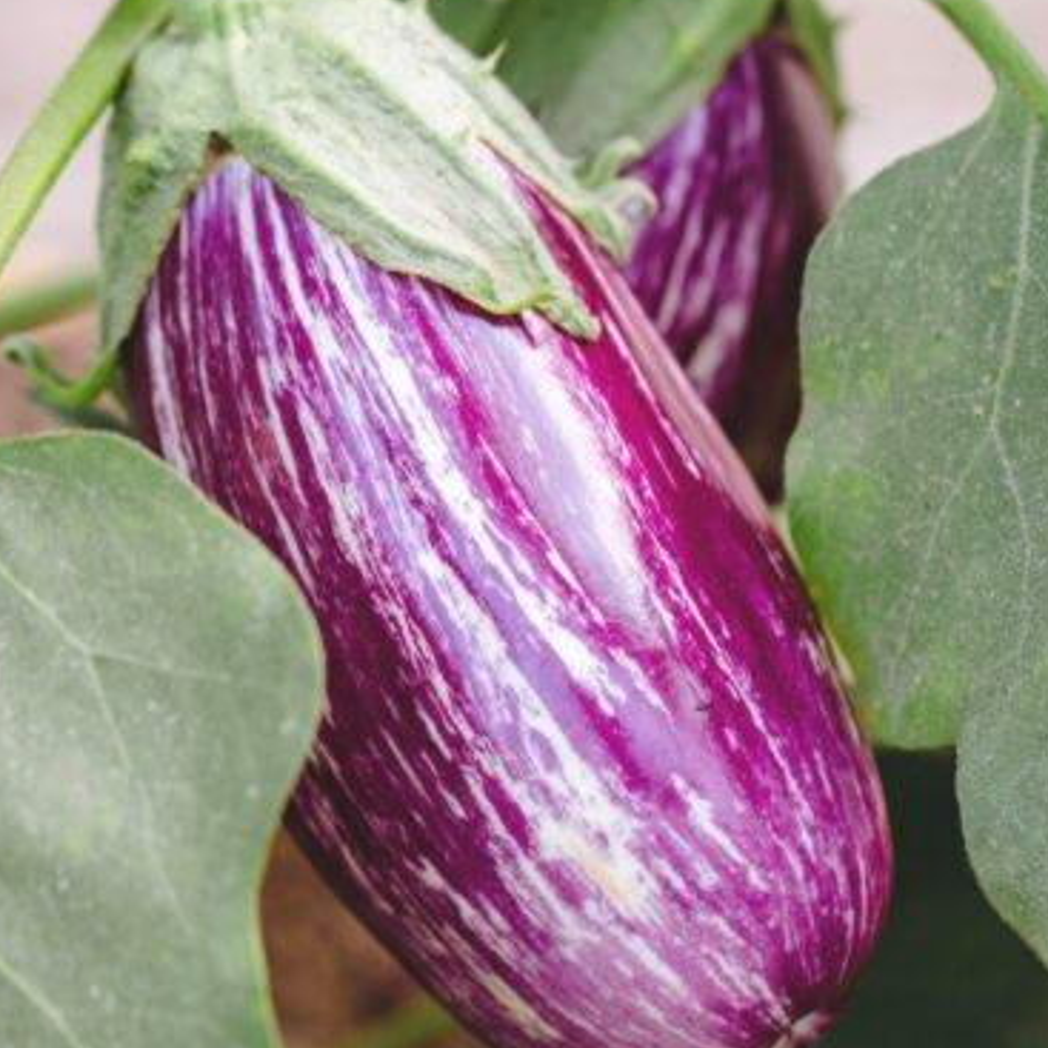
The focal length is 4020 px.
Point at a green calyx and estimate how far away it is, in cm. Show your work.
Location: (346, 147)
Edges: (124, 101), (632, 212)
Span in pixels = sqrt((632 - 124)**2 + (212 - 101)**2) = 520 px
Real span ~ 6.4 cm
Distance = focal length * real span / span in pixels = 4020 * 6.4 / 520 = 49.5 cm
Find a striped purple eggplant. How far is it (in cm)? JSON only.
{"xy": [529, 649], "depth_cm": 47.8}
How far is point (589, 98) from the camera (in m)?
0.578
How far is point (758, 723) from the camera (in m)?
0.490
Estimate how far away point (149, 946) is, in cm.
45.4
